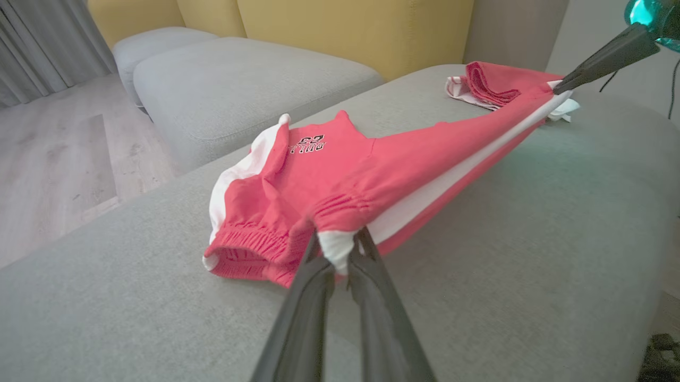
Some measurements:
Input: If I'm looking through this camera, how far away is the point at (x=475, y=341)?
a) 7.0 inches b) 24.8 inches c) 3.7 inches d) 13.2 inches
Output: a)
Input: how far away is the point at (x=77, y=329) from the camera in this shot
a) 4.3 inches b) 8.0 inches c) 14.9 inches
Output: b)
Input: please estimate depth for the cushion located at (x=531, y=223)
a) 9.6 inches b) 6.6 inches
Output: a)
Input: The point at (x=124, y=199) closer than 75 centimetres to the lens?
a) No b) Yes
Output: a)
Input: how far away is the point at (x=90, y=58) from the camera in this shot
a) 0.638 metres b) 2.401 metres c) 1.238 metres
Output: b)
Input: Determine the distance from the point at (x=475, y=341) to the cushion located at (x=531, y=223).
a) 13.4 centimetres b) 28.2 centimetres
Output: a)
